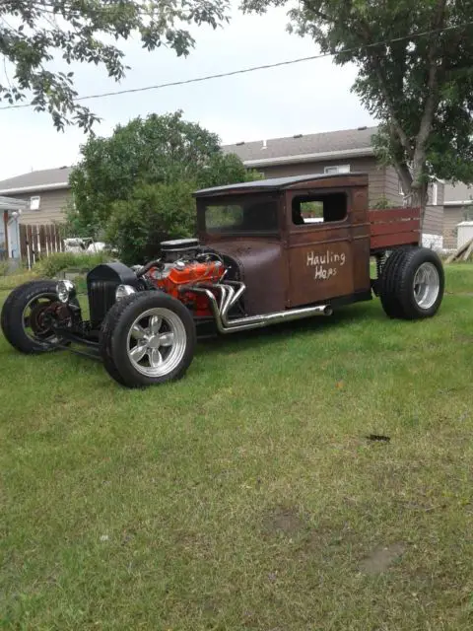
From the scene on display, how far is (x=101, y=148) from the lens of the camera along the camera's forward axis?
47.4 ft

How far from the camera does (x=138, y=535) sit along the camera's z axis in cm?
267

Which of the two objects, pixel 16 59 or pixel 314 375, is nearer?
pixel 314 375

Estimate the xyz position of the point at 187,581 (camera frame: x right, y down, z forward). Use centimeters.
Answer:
(-19, 102, 237)

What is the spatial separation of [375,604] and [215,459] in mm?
1364

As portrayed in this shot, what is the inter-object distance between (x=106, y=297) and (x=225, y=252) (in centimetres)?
131

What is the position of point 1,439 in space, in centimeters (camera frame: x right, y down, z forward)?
(-146, 77, 386)

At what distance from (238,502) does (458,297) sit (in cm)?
636

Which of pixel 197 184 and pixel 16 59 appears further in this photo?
pixel 197 184

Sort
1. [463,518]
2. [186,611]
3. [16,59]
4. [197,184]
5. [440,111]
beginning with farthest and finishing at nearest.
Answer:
[440,111] → [197,184] → [16,59] → [463,518] → [186,611]

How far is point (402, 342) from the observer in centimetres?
587

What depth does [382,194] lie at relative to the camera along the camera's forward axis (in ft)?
69.8

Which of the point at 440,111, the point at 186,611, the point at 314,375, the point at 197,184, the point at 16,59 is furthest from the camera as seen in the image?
the point at 440,111

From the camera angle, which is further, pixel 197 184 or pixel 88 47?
pixel 197 184

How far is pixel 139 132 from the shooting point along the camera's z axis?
14625 millimetres

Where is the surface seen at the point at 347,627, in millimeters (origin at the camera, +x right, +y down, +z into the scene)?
(378, 1063, 2111)

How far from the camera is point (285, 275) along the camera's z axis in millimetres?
5980

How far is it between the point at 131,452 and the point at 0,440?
906mm

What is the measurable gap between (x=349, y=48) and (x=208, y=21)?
10.7m

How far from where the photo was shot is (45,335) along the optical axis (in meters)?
6.18

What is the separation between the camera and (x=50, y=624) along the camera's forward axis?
2.17m

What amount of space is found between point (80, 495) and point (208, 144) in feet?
42.5

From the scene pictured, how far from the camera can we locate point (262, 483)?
3.12m
